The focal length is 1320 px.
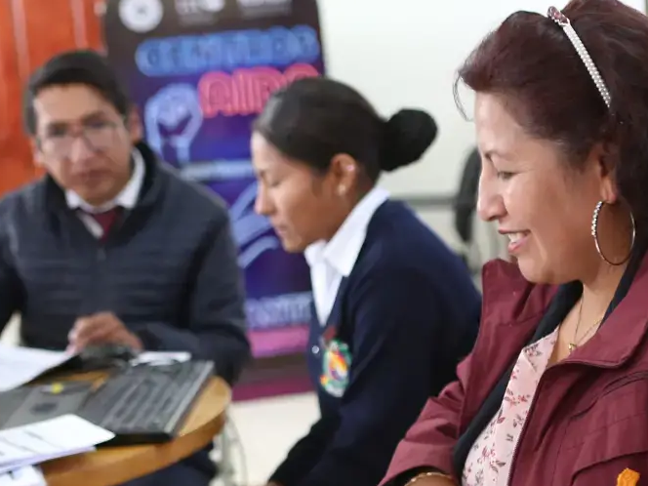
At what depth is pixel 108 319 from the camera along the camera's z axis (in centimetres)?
246

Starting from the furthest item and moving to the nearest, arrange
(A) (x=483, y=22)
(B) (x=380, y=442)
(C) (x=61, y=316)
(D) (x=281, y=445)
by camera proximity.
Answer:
(A) (x=483, y=22) → (D) (x=281, y=445) → (C) (x=61, y=316) → (B) (x=380, y=442)

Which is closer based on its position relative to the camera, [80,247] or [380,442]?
[380,442]

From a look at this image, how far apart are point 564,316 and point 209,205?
152 centimetres

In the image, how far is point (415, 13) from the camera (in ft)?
19.4

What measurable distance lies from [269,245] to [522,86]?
401 cm

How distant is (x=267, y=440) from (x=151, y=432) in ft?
9.37

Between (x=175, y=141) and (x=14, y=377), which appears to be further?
(x=175, y=141)

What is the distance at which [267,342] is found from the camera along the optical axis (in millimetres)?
5320

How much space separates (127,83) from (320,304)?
3068 millimetres

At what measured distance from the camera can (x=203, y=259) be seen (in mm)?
2803

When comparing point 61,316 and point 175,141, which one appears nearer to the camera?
point 61,316

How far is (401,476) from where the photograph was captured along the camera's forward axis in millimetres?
1449

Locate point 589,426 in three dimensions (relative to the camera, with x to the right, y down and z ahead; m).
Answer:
(0.24, 0.17, 1.22)

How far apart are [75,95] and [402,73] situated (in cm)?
328

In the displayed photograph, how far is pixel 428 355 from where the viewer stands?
79.7 inches

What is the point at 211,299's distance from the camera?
276 centimetres

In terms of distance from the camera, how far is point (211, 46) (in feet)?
17.0

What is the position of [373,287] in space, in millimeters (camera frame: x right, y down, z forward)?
(75, 68, 2040)

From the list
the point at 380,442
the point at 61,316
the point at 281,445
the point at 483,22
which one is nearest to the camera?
the point at 380,442

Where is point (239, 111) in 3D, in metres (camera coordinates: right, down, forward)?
(-0.33, -0.52, 5.22)

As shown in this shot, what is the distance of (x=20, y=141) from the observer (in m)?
5.80

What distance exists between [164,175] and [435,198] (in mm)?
2810
